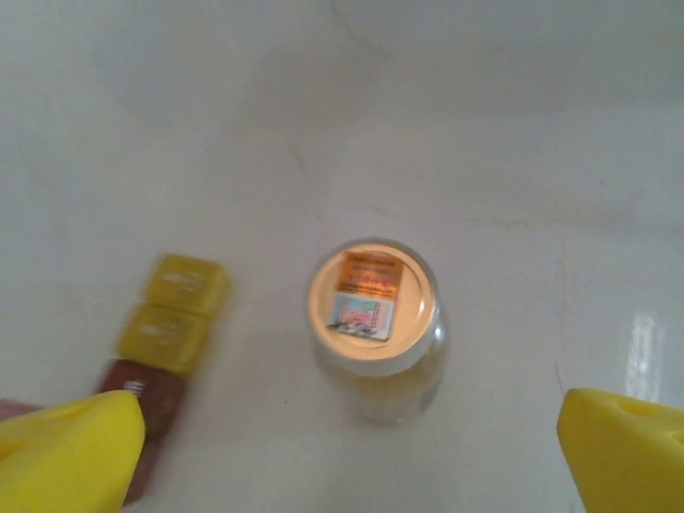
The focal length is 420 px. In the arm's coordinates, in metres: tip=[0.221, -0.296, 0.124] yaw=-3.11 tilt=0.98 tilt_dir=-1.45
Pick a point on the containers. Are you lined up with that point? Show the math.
Containers: at (171, 321)
Spot straight below the gripper: (386, 454)
Gap right in the image ≈ -0.100 m
Gap up in the image ≈ 0.060 m
Image right, in the arm's axes = (cos(yaw), sin(yaw)) = (cos(-3.11), sin(-3.11)) = (-1.000, -0.032)
Image up, in the arm's axes = (-sin(yaw), cos(yaw)) = (0.032, -1.000)
Move = gap right · image right + gap up · image up = -0.100 · (-1.000, -0.032) + 0.060 · (0.032, -1.000) = (0.102, -0.057) m
Goal = tip + move = (0.221, -0.296) + (0.102, -0.057) = (0.323, -0.353) m
Distance to move = √(0.102² + (-0.057)²) = 0.117 m
Lined up (within 0.02 m)? 0.117 ≥ 0.02, so no
